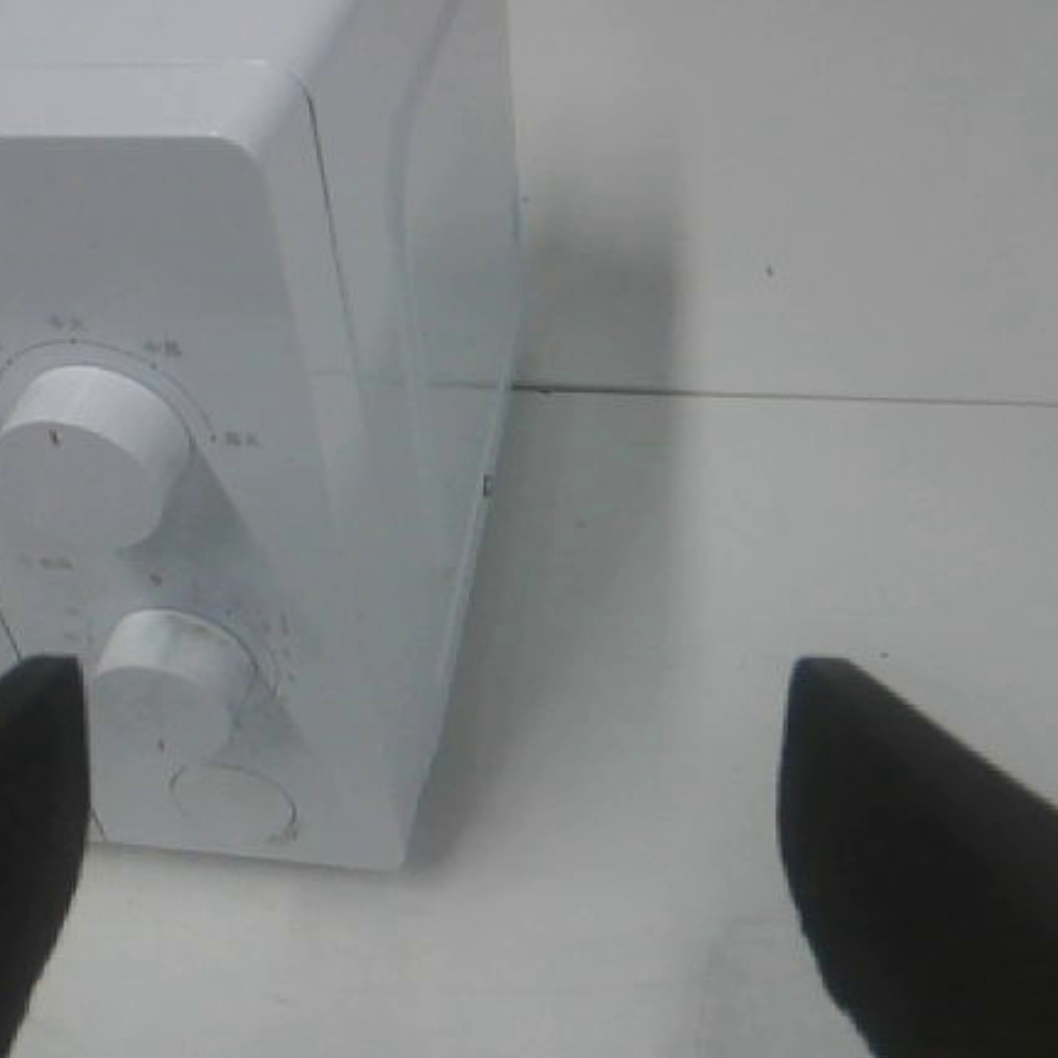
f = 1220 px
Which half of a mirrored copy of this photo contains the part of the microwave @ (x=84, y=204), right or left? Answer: right
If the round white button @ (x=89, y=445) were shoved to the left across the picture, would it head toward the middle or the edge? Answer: the edge
